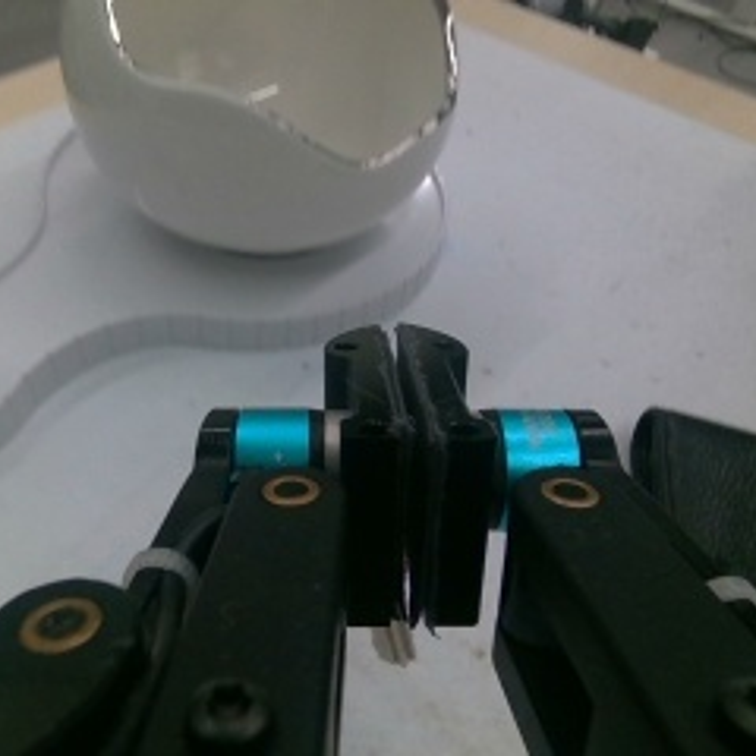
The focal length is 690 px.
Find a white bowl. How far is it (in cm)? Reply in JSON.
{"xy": [297, 137], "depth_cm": 19.0}
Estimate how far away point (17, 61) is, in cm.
163.0
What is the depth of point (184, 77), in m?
0.256
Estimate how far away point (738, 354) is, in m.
0.271
